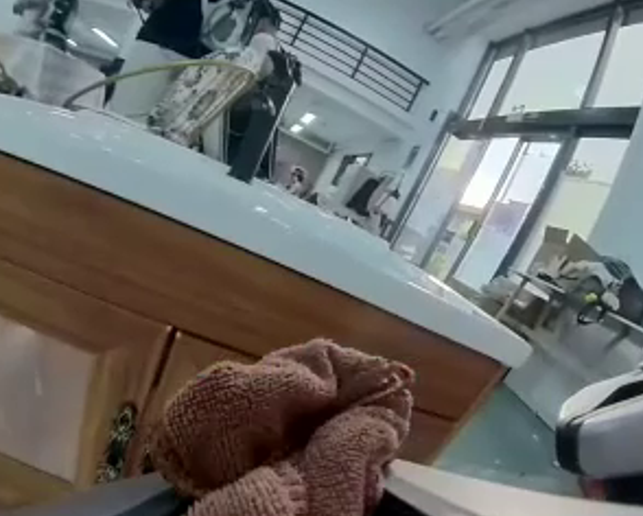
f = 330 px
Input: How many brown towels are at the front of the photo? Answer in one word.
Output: One
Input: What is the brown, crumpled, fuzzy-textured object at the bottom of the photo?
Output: It is a cloth, probably a towel.
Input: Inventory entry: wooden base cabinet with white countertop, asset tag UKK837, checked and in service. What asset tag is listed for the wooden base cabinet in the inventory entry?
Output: The asset tag listed for the cabinet is UKK837.
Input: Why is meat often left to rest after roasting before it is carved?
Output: Resting lets the juices settle back through the meat, so less of them run out when it is cut.
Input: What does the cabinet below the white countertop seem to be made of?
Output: Brown wood
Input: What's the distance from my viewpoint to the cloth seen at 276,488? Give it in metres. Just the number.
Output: 0.07
